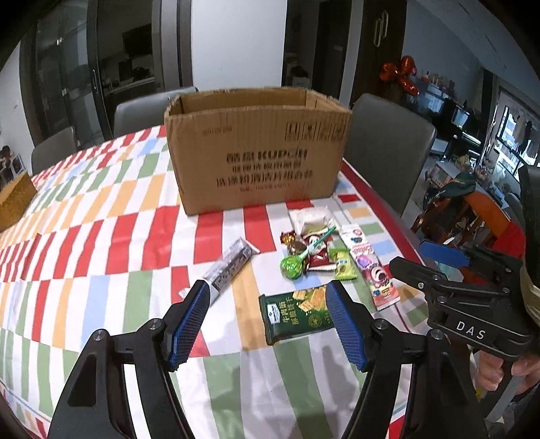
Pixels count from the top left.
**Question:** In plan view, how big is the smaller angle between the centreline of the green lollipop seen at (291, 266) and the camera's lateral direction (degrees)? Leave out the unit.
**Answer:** 47

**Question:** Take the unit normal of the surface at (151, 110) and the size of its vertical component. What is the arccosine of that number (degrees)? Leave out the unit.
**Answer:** 60

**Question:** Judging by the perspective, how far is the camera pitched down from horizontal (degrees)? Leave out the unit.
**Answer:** 46

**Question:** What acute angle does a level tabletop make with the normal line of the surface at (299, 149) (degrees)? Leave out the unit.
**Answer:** 2

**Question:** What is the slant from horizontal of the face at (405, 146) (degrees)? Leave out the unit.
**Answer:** 72

